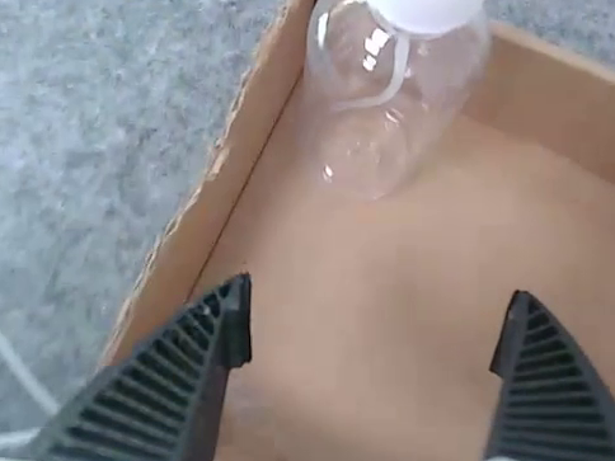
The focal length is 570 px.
**Question:** Next, the distance between the surface at [280, 70] and the surface at [482, 367]. [cm]
**Answer:** It comes to 14.2 cm.

**Question:** What's the length of the vector from the surface at [168, 290] to the surface at [132, 191] in cm?
**Answer:** 5.1 cm or so.

**Question:** Which would the camera see as farther away: the surface at [31, 76] or the surface at [168, 290]?
**Answer:** The surface at [31, 76] is deeper.

**Question:** Let me know whether the surface at [36, 407] is farther from the camera than 52 cm.
**Answer:** No.

**Question:** Report the depth value at the surface at [132, 191]. [cm]
**Answer:** Maybe 23.2 cm.

